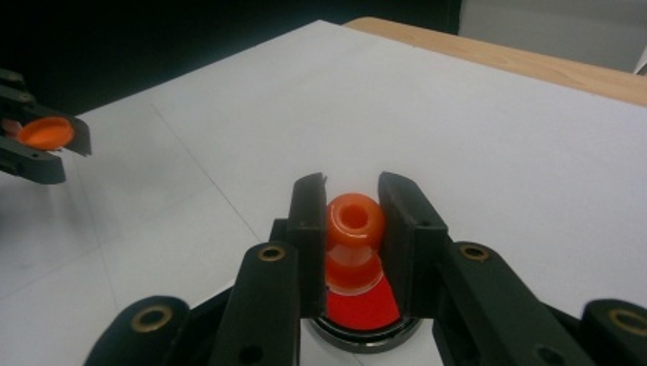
### Length of the straight line joining the spot at (449, 287) and the spot at (113, 171)?
Options: 54 cm | 33 cm | 12 cm | 20 cm
33 cm

### Distance of the spot at (151, 69) relative to the spot at (415, 16)?
Options: 168 cm | 105 cm
105 cm

### Quick one: depth of the spot at (244, 31)?
Options: 114 cm | 79 cm | 38 cm | 55 cm
55 cm

### how far between the spot at (136, 31) and the spot at (244, 31)
Options: 4 cm | 8 cm | 35 cm | 17 cm
17 cm

